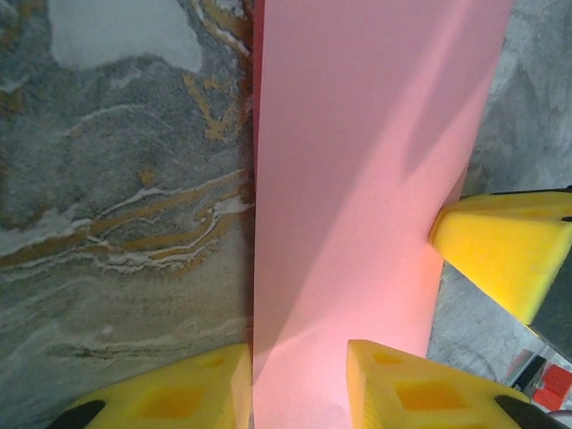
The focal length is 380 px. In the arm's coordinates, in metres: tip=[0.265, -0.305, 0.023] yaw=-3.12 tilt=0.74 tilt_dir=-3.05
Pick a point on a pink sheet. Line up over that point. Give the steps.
Pink sheet: at (376, 77)
Going straight down, the gripper lands at: (275, 343)
Error right in the picture ~ 0.030 m
Error up in the picture ~ 0.064 m
Picture right, in the arm's axes = (cos(yaw), sin(yaw)) = (cos(-3.12), sin(-3.12)) = (-1.000, -0.022)
Picture up, in the arm's axes = (-sin(yaw), cos(yaw)) = (0.022, -1.000)
Move = error right * picture right + error up * picture up = 0.030 * (-1.000, -0.022) + 0.064 * (0.022, -1.000) = (-0.029, -0.065) m
Target = tip + move = (0.265, -0.305) + (-0.029, -0.065) = (0.236, -0.370) m
Distance to move = sqrt((-0.029)**2 + (-0.065)**2) = 0.071 m
Lined up before the move (within 0.02 m)? 0.071 >= 0.02, so no
